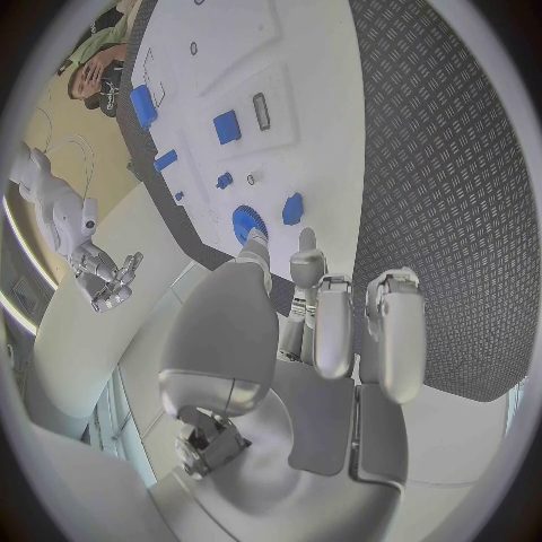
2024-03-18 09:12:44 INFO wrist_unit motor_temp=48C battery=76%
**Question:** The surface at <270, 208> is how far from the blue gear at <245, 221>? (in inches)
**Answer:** 1.7 inches

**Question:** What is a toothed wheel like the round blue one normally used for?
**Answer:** It is normally used to pass turning motion from one part of a machine to another.

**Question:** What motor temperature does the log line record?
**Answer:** The log line records a motor temperature of 48 C.

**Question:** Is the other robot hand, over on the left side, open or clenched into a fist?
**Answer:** Open, fingers extended

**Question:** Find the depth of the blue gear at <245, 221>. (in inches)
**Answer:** 7.9 inches

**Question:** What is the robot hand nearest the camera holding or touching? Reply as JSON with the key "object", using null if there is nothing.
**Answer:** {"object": "blue gear"}

